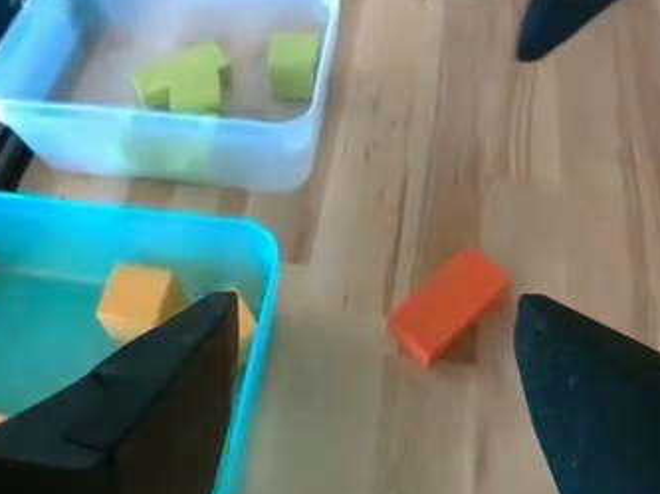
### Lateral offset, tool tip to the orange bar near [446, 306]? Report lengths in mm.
Right by 47 mm

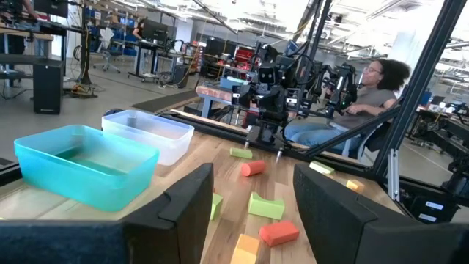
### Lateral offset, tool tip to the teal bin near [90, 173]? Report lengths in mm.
Left by 213 mm

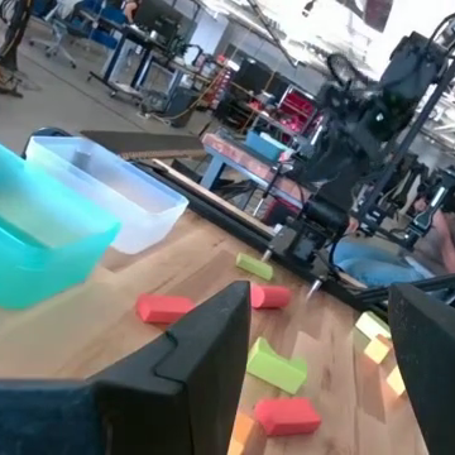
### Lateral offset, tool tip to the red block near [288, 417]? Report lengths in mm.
Left by 12 mm

